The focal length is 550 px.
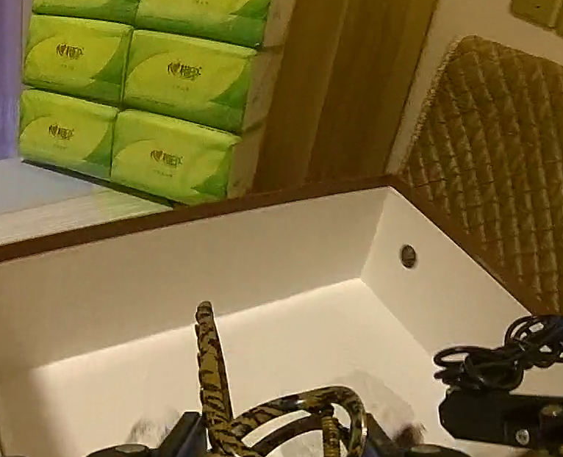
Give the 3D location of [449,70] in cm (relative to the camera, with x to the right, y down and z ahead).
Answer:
(26.0, -25.1, 80.8)

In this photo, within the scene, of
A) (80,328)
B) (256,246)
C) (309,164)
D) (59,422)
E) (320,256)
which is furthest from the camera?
(309,164)

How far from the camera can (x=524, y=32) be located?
74.8 cm

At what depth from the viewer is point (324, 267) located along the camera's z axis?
18.84 inches

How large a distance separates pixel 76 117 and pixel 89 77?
0.150ft

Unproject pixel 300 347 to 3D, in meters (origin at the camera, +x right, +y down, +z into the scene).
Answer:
(0.015, 0.096, 0.434)

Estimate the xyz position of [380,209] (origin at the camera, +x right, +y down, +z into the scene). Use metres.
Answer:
(0.086, -0.018, 0.472)

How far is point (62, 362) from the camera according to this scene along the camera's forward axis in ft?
1.23

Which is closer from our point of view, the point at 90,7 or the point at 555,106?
the point at 90,7

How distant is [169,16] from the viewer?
48.9 centimetres

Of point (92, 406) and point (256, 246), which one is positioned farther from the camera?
point (256, 246)

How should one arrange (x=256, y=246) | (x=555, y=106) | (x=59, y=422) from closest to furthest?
(x=59, y=422)
(x=256, y=246)
(x=555, y=106)

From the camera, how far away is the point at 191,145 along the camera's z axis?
0.52 metres

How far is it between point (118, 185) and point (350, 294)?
279 mm

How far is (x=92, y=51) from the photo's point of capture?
0.52m

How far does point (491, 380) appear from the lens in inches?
7.29

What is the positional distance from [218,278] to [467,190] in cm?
53.0

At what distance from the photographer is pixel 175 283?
15.49 inches

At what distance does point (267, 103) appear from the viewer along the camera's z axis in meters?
0.57

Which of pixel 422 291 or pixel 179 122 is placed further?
pixel 179 122

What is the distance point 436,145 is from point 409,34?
20.1cm

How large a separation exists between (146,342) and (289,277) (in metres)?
0.13

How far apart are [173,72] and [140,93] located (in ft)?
0.14
